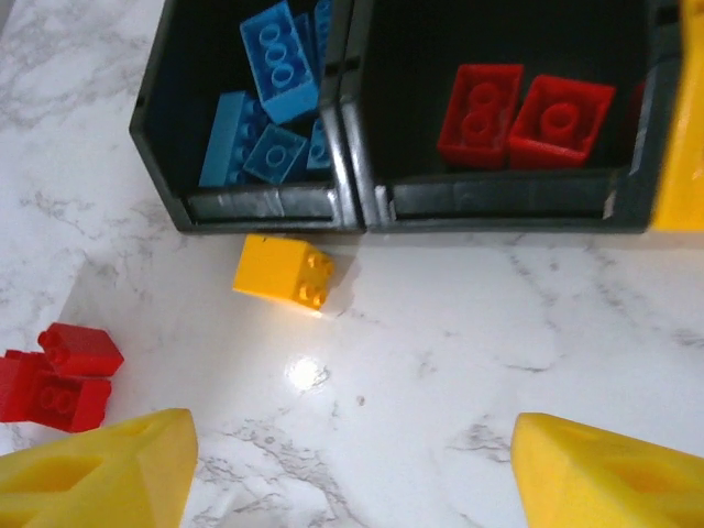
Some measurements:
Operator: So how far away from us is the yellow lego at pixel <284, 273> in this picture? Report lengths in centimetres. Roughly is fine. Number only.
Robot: 22
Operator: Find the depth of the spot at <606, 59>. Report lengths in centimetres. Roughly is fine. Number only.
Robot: 20
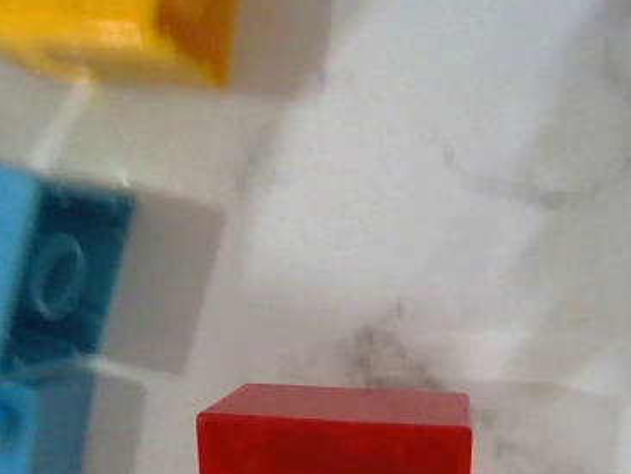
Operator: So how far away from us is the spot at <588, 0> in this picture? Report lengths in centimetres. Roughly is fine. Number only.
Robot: 11
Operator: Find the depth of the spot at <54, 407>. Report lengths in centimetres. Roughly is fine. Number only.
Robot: 12
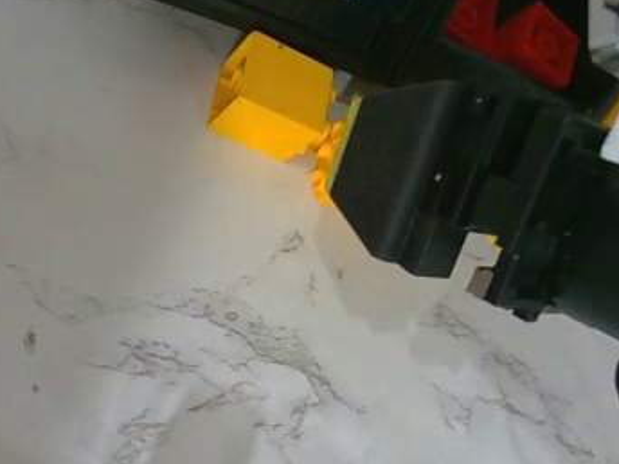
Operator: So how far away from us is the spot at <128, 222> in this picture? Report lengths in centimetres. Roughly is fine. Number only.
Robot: 27
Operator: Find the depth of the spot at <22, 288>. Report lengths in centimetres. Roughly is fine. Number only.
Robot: 24
